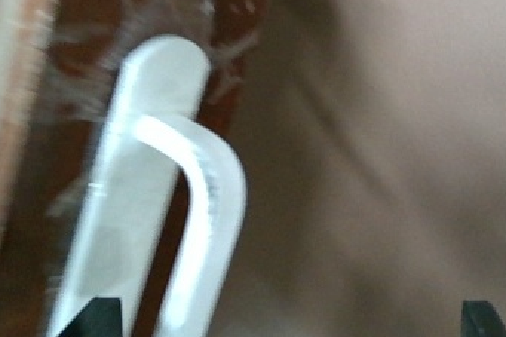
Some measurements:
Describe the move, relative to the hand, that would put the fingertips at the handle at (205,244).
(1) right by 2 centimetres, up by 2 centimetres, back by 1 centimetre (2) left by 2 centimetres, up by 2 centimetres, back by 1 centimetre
2
